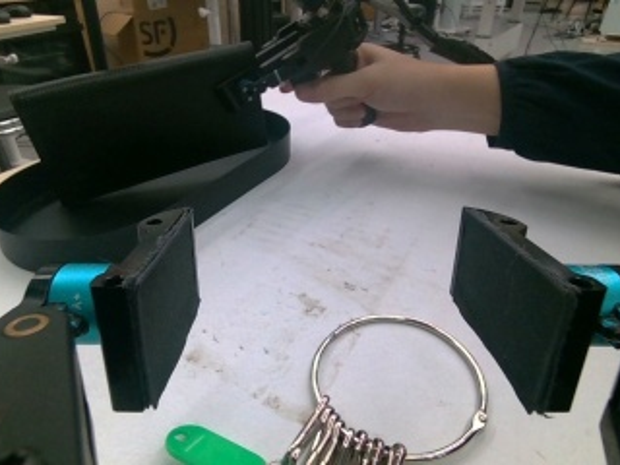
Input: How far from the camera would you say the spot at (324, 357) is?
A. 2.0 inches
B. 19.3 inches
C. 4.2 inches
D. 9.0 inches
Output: D.
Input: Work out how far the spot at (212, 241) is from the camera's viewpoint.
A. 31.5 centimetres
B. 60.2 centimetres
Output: A.
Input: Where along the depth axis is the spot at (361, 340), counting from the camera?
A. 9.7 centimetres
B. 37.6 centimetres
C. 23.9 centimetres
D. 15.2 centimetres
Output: C.
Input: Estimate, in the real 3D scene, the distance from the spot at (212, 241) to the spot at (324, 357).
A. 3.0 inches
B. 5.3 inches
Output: B.
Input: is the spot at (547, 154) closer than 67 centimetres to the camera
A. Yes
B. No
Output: A.
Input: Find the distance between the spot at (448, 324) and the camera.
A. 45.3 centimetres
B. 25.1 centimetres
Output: B.
